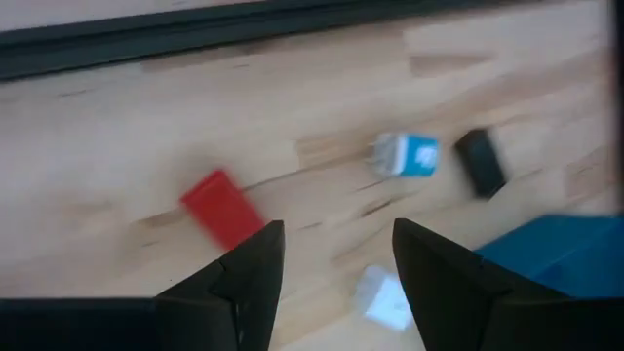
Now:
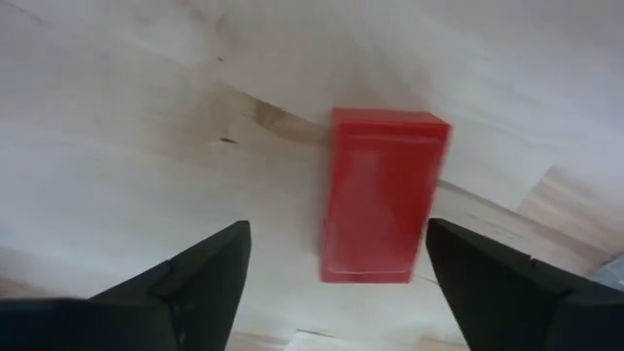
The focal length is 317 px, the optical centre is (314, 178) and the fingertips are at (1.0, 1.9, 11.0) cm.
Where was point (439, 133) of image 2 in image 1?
[217, 175]
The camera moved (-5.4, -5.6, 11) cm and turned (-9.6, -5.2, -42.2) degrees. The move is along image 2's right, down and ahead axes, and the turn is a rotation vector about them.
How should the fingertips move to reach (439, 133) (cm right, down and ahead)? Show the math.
In image 1: (217, 175)
Lens distortion: small
Corrected for the turn = (217, 175) rotated by (9.6, 5.2, 42.2) degrees = (289, 71)
Parallax in x = 289 − 439 = -150 px
Pixels from centre = 289 − 314 = -25 px
Depth = (focal length × move right − pixels from centre × move ahead) ÷ parallax = (317 × (-5.4) − (-25) × 11) ÷ (-150) = (-1711.8 − (-275)) ÷ (-150) = -1436.8 ÷ (-150) = 9.6 cm
Right of the camera = (x − centre x) × depth ÷ focal length = (439 − 314) × 9.6 ÷ 317 = 3.8 cm
Down from the camera = (y − centre y) × depth ÷ focal length = (133 − 178) × 9.6 ÷ 317 = -1.4 cm
From the fingertips = (right, down, depth) − fingertips = (3.8, -1.4, 9.6) − (1.0, 1.9, 11.0) = (2.8, -3.3, -1.4) cm
Would closing now pinch that exact spot? no
